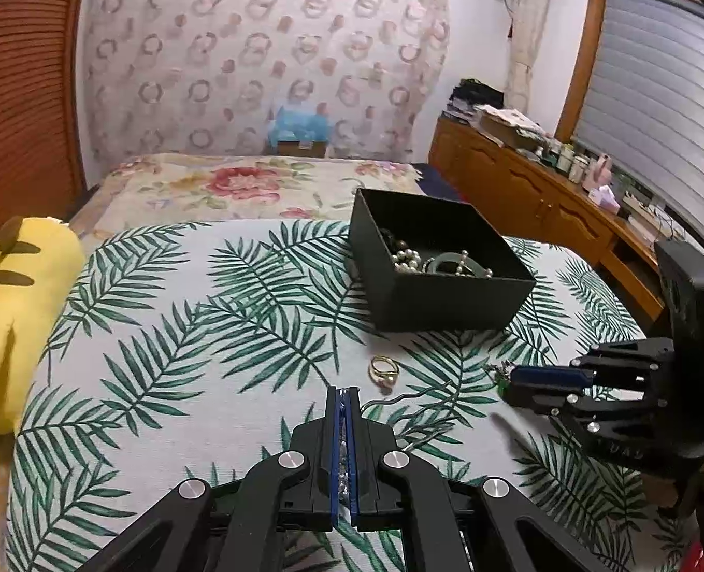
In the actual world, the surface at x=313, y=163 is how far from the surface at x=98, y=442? Approximately 1.32 metres
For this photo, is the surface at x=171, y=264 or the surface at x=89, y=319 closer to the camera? The surface at x=89, y=319
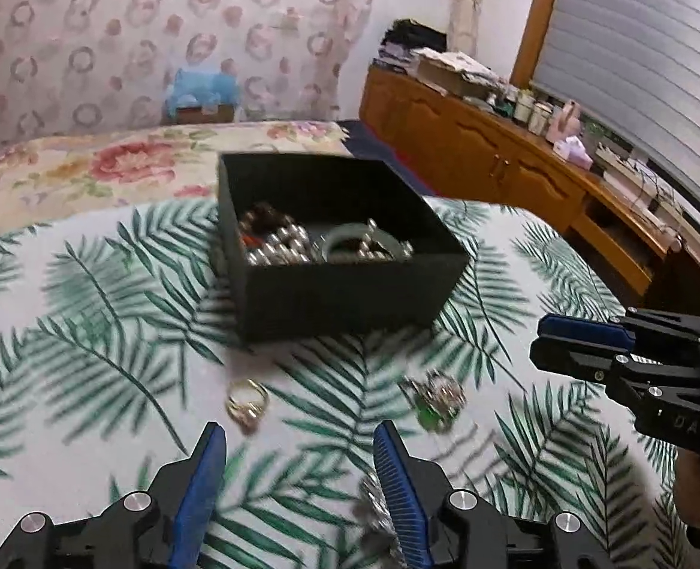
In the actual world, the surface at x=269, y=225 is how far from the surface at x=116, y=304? Approximately 0.12 metres
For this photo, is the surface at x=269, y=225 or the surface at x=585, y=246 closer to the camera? The surface at x=269, y=225
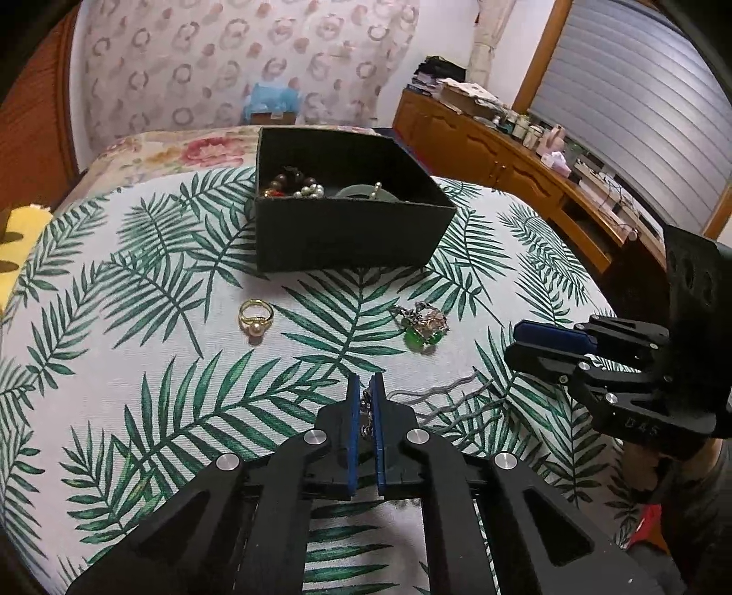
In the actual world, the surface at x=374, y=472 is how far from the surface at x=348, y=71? Approximately 2.19 metres
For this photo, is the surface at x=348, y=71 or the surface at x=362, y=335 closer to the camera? The surface at x=362, y=335
